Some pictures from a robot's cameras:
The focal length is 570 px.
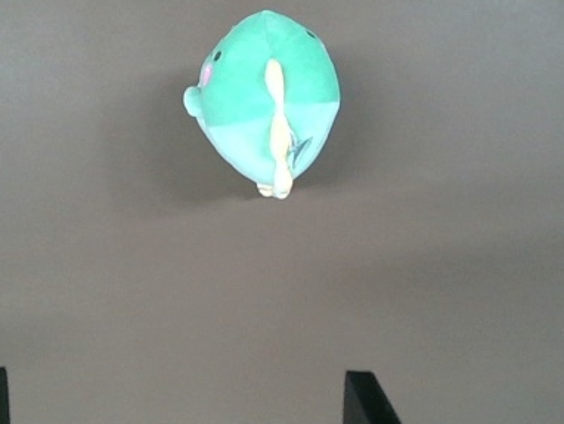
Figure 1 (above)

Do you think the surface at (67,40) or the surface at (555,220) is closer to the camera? surface at (67,40)
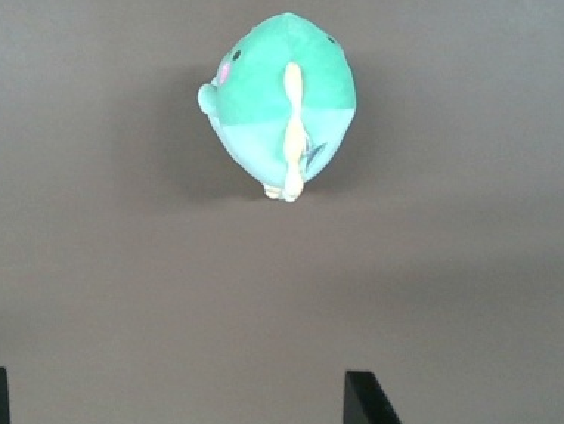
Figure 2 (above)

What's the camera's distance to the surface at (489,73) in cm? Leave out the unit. 57.7
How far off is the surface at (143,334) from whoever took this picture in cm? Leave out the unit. 60.0
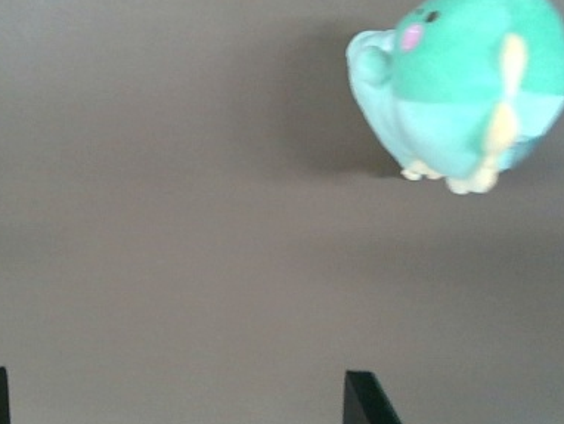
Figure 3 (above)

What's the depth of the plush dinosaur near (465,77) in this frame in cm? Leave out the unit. 33.5
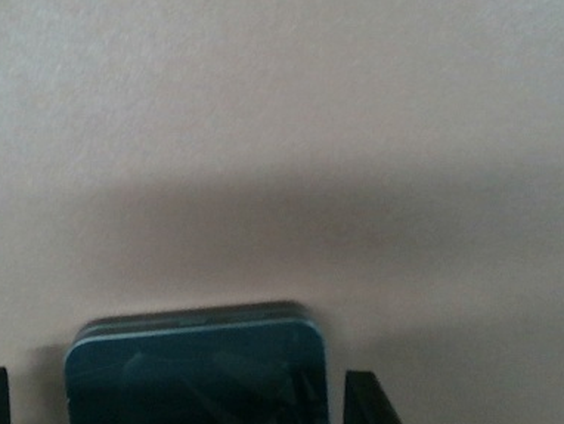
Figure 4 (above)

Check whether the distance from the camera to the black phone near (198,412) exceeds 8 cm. Yes
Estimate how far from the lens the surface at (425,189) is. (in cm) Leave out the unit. 17.4
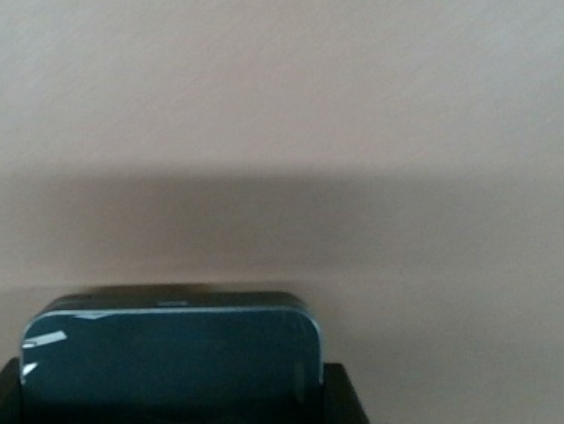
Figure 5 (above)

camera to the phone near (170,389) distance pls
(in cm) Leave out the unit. 13.8
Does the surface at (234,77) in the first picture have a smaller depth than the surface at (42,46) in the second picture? Yes
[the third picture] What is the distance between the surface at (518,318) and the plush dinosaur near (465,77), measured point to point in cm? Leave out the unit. 31.7
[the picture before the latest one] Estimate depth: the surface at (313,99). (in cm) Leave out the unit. 16.5
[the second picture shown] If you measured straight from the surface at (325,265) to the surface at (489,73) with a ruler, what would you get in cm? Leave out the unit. 25.0
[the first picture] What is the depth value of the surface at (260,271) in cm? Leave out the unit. 59.8
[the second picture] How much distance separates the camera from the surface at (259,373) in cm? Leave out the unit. 61.9
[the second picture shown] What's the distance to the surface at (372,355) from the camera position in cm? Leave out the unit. 62.5
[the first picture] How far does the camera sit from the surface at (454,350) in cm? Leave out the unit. 63.3
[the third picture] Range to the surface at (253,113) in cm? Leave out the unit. 50.5
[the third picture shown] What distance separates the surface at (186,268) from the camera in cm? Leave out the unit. 54.6
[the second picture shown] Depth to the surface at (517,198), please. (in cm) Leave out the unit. 60.5
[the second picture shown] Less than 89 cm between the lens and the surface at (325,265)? Yes
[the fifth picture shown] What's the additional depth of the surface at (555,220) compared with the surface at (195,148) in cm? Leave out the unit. 3.2
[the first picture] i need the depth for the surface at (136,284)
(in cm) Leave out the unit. 58.9
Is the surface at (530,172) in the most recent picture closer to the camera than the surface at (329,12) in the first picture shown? Yes
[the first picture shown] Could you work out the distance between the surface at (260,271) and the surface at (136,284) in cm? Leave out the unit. 13.0
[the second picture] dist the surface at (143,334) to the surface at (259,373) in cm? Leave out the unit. 12.9
